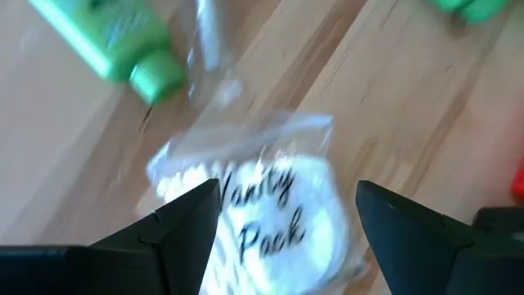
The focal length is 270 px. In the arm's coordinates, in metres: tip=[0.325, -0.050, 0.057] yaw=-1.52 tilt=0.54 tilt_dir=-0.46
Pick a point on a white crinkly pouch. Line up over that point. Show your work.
White crinkly pouch: at (282, 252)
Where the gripper would land: (273, 193)
Error right in the image ≈ 0.005 m
Error up in the image ≈ -0.028 m
Image right, in the arm's axes = (cos(yaw), sin(yaw)) = (cos(-1.52), sin(-1.52)) = (0.051, -0.999)
Image up, in the arm's axes = (-sin(yaw), cos(yaw)) = (0.999, 0.051)
Move = error right · image right + error up · image up = 0.005 · (0.051, -0.999) + (-0.028) · (0.999, 0.051) = (-0.028, -0.006) m
Target = tip + move = (0.325, -0.050) + (-0.028, -0.006) = (0.297, -0.056) m
Length of the move = √((-0.028)² + (-0.006)²) = 0.029 m
Lined up to begin with (within 0.02 m)? 0.029 ≥ 0.02, so no
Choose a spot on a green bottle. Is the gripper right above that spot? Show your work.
Green bottle: at (115, 31)
Where the gripper would land: (273, 193)
Error right in the image ≈ -0.073 m
Error up in the image ≈ 0.071 m
Image right, in the arm's axes = (cos(yaw), sin(yaw)) = (cos(-1.52), sin(-1.52)) = (0.051, -0.999)
Image up, in the arm's axes = (-sin(yaw), cos(yaw)) = (0.999, 0.051)
Move = error right · image right + error up · image up = -0.073 · (0.051, -0.999) + 0.071 · (0.999, 0.051) = (0.067, 0.077) m
Target = tip + move = (0.325, -0.050) + (0.067, 0.077) = (0.392, 0.027) m
Length of the move = √(0.067² + 0.077²) = 0.102 m
Lined up (within 0.02 m)? 0.102 ≥ 0.02, so no
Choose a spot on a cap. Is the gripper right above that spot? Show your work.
Cap: at (157, 76)
Where the gripper would land: (273, 193)
Error right in the image ≈ -0.055 m
Error up in the image ≈ 0.054 m
Image right, in the arm's axes = (cos(yaw), sin(yaw)) = (cos(-1.52), sin(-1.52)) = (0.051, -0.999)
Image up, in the arm's axes = (-sin(yaw), cos(yaw)) = (0.999, 0.051)
Move = error right · image right + error up · image up = -0.055 · (0.051, -0.999) + 0.054 · (0.999, 0.051) = (0.051, 0.058) m
Target = tip + move = (0.325, -0.050) + (0.051, 0.058) = (0.376, 0.008) m
Length of the move = √(0.051² + 0.058²) = 0.077 m
Lined up (within 0.02 m)? 0.077 ≥ 0.02, so no
